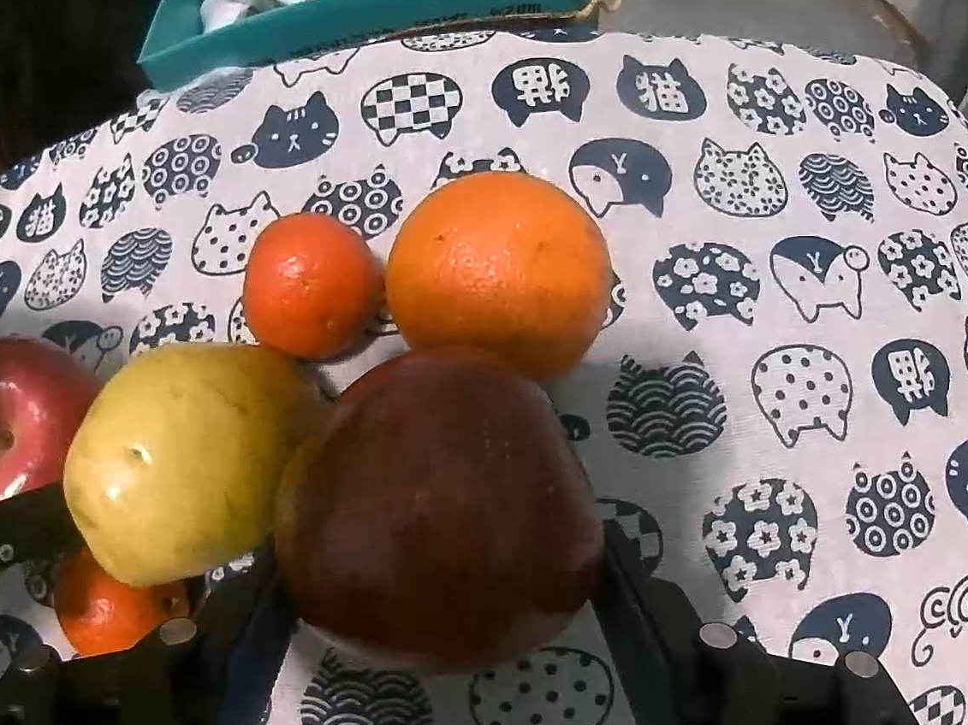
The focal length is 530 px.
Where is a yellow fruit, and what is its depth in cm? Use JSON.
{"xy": [178, 456], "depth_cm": 11.0}
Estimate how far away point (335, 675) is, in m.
0.142
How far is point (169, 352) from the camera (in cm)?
12.0
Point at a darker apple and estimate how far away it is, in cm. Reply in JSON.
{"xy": [16, 402], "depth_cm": 12.1}
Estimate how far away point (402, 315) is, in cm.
13.9
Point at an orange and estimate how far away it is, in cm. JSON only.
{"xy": [501, 267], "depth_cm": 12.4}
